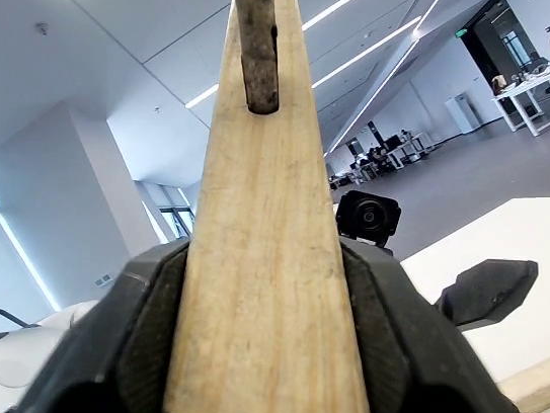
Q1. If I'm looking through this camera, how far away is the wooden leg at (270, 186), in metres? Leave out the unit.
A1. 0.093

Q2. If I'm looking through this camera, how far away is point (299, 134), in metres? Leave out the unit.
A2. 0.106

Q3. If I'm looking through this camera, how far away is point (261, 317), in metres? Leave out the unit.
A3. 0.069

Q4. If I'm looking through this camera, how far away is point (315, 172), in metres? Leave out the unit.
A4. 0.096

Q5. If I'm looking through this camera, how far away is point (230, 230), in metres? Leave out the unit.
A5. 0.084

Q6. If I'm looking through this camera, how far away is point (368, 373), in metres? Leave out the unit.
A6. 0.062

